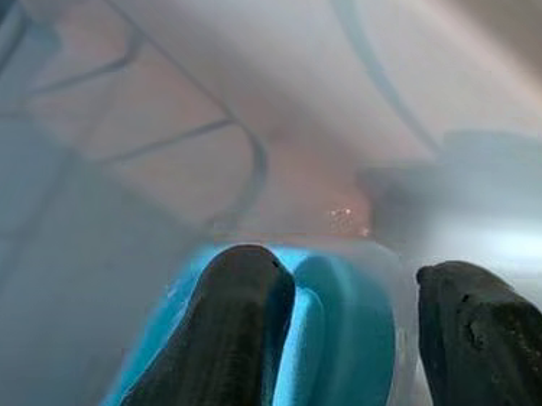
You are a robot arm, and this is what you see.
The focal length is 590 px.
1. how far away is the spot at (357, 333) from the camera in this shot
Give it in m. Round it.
0.09m
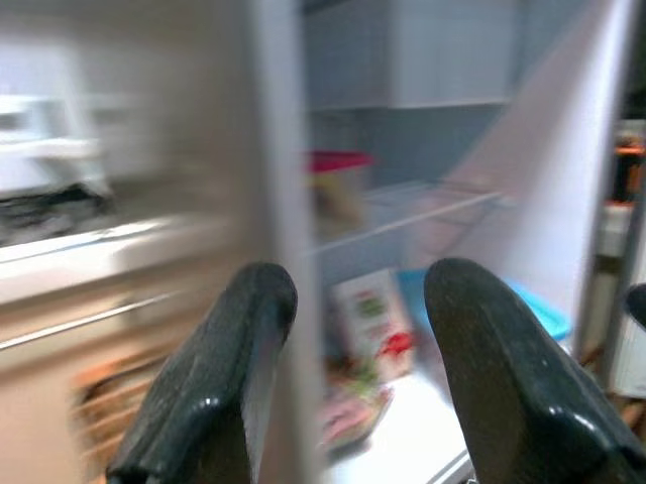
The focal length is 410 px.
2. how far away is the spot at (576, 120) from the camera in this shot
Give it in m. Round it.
0.42m
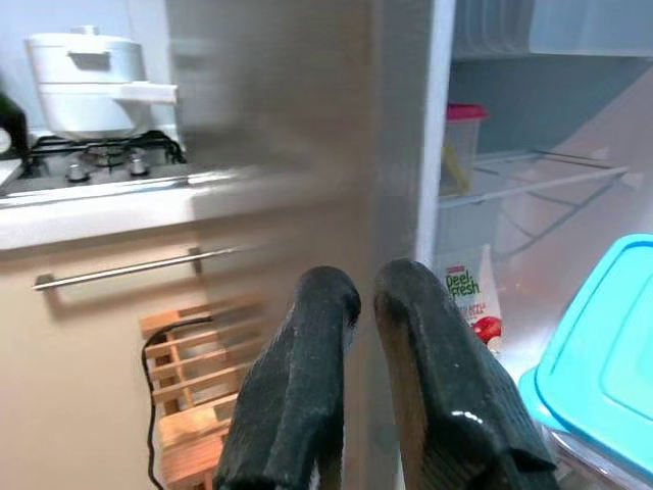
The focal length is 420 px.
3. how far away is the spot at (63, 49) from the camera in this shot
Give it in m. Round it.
0.66m
